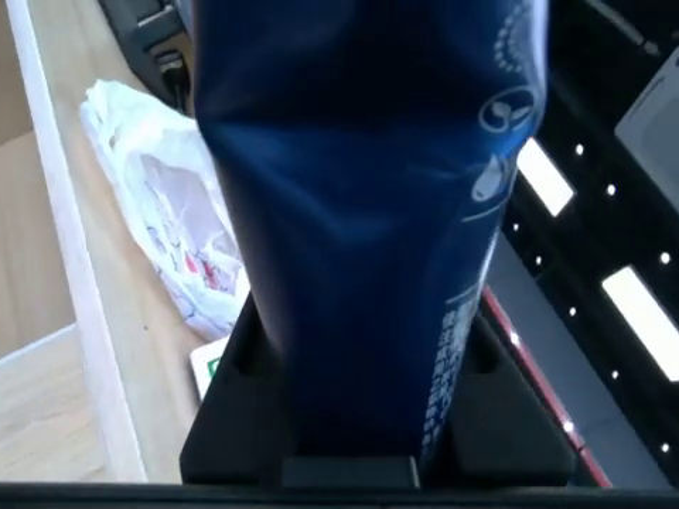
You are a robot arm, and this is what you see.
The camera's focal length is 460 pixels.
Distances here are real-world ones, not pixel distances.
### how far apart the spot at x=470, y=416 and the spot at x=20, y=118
About 1.231 metres.

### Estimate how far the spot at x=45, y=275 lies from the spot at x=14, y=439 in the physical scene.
About 0.744 metres.

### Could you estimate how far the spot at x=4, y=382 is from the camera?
About 0.282 metres.

